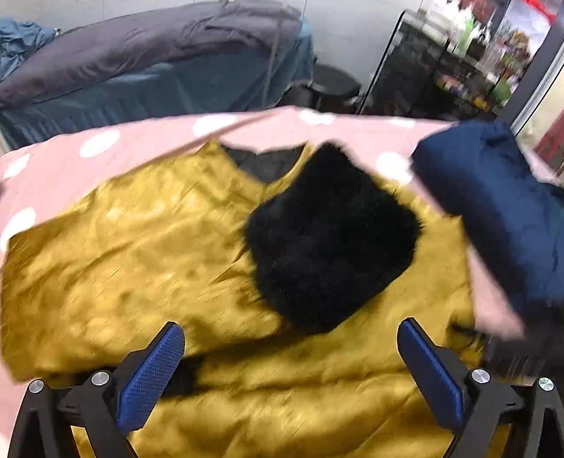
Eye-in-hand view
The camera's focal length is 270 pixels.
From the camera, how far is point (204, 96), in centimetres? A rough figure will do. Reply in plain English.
About 85 centimetres from the camera.
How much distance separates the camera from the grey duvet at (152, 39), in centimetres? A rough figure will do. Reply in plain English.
Its depth is about 64 centimetres.
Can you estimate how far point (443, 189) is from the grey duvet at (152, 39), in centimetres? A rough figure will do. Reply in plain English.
93 centimetres
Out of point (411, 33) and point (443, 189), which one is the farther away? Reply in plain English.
Looks like point (411, 33).
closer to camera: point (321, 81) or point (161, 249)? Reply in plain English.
Point (161, 249) is closer.
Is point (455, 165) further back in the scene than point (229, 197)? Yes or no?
yes
